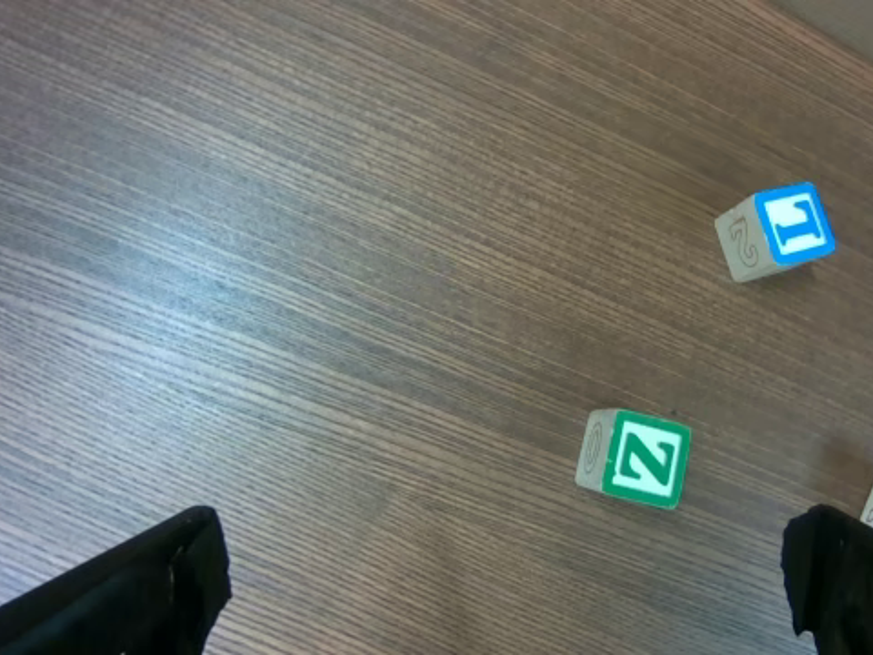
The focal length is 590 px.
The separation between the fingertips and the green-faced cube measures 12 cm.
